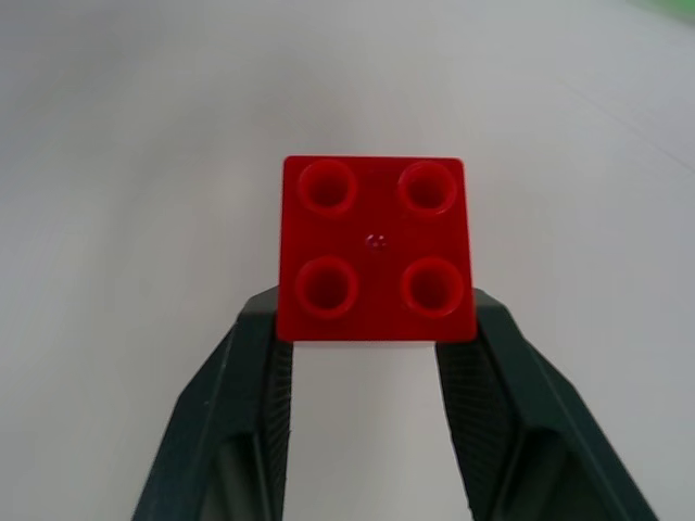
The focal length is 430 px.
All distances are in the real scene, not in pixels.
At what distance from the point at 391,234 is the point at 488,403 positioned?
0.031 meters

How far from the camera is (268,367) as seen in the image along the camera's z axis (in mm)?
65

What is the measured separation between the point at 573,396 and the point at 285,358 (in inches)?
1.85

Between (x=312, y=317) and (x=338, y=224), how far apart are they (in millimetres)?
16

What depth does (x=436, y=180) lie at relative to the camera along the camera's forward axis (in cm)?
7.5

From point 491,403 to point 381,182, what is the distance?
3.9 cm

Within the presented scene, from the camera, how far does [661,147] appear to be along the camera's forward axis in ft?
0.807

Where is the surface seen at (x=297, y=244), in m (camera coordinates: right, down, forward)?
(-0.008, -0.003, 0.071)

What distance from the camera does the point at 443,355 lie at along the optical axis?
0.291ft

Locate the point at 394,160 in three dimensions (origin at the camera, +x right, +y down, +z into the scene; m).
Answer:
(0.009, -0.017, 0.074)

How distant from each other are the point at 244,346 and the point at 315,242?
0.020 metres

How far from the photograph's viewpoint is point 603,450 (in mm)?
59

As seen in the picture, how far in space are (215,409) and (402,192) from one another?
44mm

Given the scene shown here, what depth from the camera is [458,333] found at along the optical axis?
0.227 feet

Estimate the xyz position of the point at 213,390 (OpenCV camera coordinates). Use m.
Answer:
(-0.019, 0.019, 0.063)

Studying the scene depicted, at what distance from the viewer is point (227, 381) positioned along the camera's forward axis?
6.2 centimetres

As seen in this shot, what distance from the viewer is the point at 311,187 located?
0.074 metres

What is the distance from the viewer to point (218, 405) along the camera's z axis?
0.197 ft
